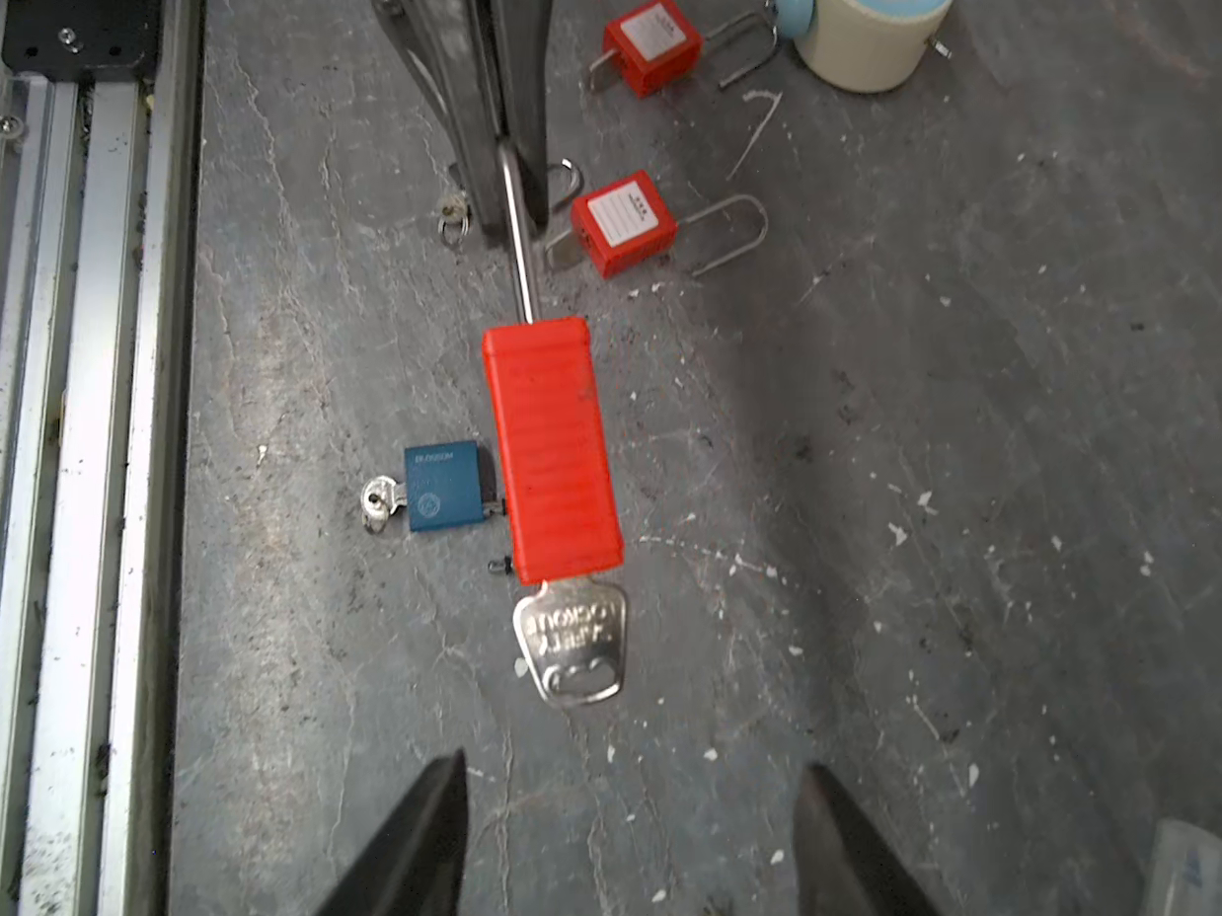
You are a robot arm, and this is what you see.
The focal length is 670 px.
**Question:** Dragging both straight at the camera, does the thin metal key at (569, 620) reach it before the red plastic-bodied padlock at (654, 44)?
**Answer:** yes

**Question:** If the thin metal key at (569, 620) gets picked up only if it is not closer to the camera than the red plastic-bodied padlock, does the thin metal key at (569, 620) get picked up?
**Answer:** no

